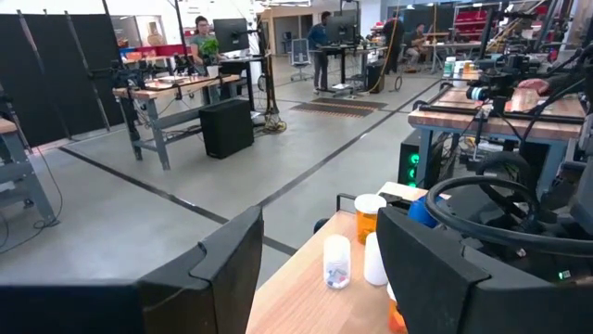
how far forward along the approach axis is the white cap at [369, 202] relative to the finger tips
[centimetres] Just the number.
30.7

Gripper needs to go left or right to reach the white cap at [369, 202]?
right

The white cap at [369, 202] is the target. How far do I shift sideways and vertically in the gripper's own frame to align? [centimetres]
right 9.4 and down 14.3

